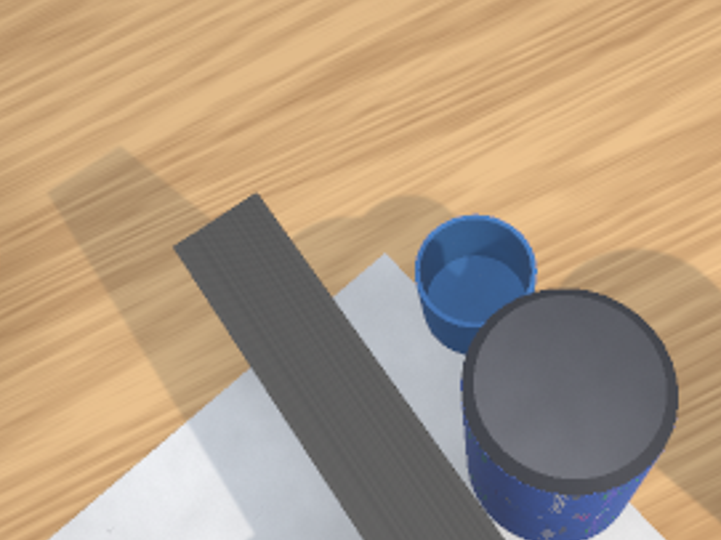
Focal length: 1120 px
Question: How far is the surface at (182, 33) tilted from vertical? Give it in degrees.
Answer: 90°

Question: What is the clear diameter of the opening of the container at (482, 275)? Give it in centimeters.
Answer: 4.4 centimeters

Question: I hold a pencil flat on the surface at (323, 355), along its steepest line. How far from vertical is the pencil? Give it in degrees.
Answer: 90°

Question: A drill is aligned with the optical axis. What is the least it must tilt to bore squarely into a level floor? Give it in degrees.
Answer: 22°

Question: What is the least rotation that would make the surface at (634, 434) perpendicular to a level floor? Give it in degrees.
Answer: 89°

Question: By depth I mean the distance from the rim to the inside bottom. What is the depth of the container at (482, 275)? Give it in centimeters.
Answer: 3.9 centimeters

